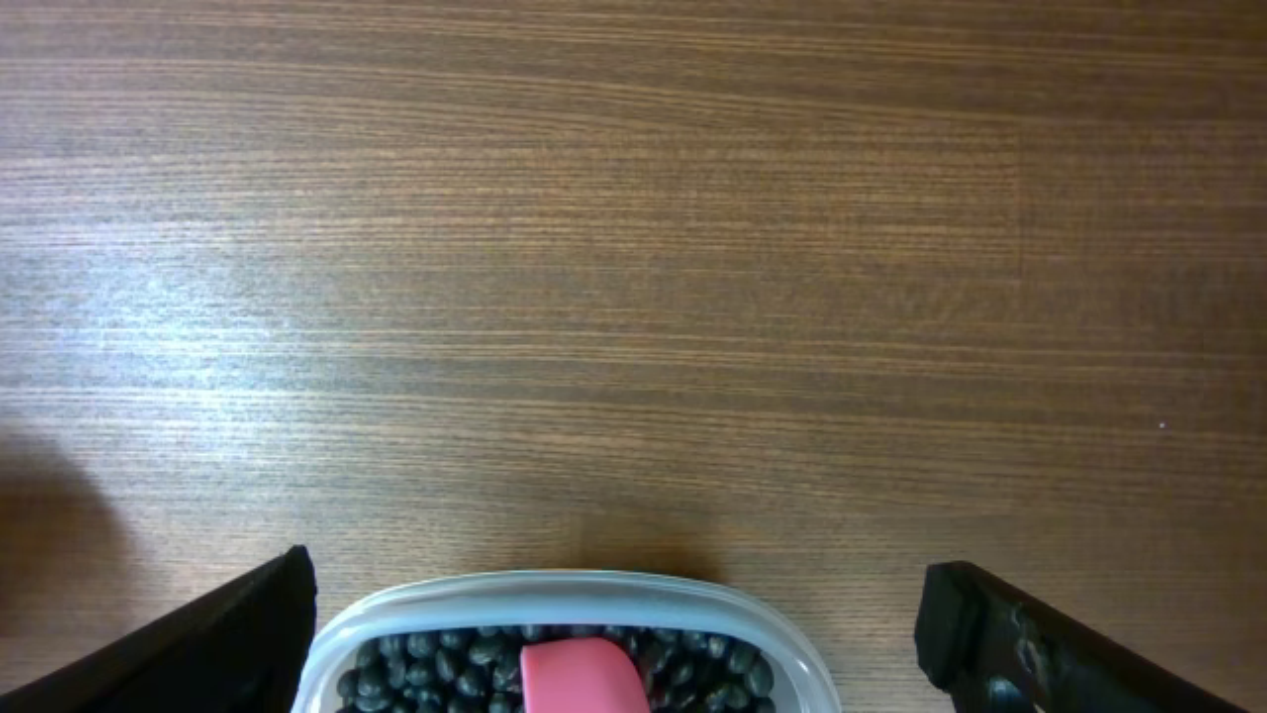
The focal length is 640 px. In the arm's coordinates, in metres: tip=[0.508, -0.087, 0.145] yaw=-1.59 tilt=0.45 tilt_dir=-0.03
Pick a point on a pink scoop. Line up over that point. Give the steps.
Pink scoop: at (579, 670)
Spot straight below the gripper: (625, 456)
Gap right in the image ≈ -0.014 m
Gap up in the image ≈ -0.055 m
Image right, in the arm's axes = (cos(yaw), sin(yaw)) = (cos(-1.59), sin(-1.59)) = (-0.019, -1.000)
Image up, in the arm's axes = (-sin(yaw), cos(yaw)) = (1.000, -0.019)
Move = gap right · image right + gap up · image up = -0.014 · (-0.019, -1.000) + (-0.055) · (1.000, -0.019) = (-0.055, 0.015) m
New position = tip + move = (0.508, -0.087) + (-0.055, 0.015) = (0.453, -0.072) m
Length of the move = √((-0.055)² + 0.015²) = 0.057 m
Lined up before moving (within 0.02 m)? 0.057 ≥ 0.02, so no
